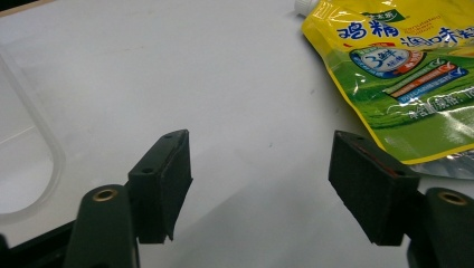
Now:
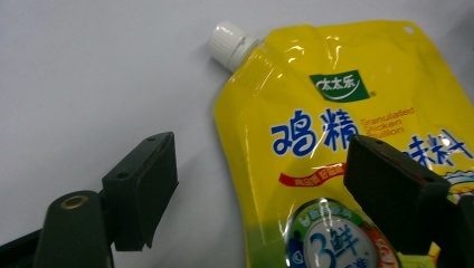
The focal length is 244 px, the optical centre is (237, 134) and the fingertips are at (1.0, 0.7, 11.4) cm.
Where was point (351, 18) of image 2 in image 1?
out of view
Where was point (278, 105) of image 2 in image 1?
[340, 21]
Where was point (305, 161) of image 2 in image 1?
[360, 40]
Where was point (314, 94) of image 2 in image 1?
[364, 17]
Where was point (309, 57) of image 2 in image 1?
[357, 3]
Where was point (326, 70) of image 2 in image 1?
[371, 10]
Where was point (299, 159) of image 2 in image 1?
[355, 40]
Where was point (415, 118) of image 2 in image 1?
[442, 21]
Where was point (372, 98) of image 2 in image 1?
[408, 19]
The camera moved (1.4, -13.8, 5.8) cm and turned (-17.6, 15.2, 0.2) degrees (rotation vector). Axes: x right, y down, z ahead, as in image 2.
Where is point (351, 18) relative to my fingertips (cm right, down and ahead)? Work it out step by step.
Match in image 1: out of view, so can't triangulate
Depth ≈ 16.7 cm
Right of the camera = (x - centre x) · depth / focal length = (351 - 237) · 16.7 / 244 = 7.8 cm
Down from the camera = (y - centre y) · depth / focal length = (18 - 134) · 16.7 / 244 = -7.9 cm
Offset = (right, down, depth) - fingertips = (7.8, -7.9, 16.7) - (1.0, 0.7, 11.4) = (6.8, -8.6, 5.3) cm
Would closing now pinch that exact spot? no
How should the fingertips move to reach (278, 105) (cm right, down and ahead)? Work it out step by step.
Match in image 1: (340, 21)
Lens distortion: small
Without the rotation = (340, 21) rotated by (17.6, -15.2, -0.2) degrees = (283, -74)
Disparity in y = -74 - 105 = -179 px
Pixels from centre = -74 - 134 = -208 px
Depth = (focal length · move down - pixels from centre · move ahead) / disparity = (244 · (-13.8) - (-208) · 5.8) / (-179) = (-3367.2 - (-1206.4)) / (-179) = -2160.8 / (-179) = 12.1 cm
Right of the camera = (x - centre x) · depth / focal length = (278 - 237) · 12.1 / 244 = 2.0 cm
Down from the camera = (y - centre y) · depth / focal length = (105 - 134) · 12.1 / 244 = -1.4 cm
Offset = (right, down, depth) - fingertips = (2.0, -1.4, 12.1) - (1.0, 0.7, 11.4) = (1.0, -2.1, 0.7) cm
Would closing now pinch that exact spot? no
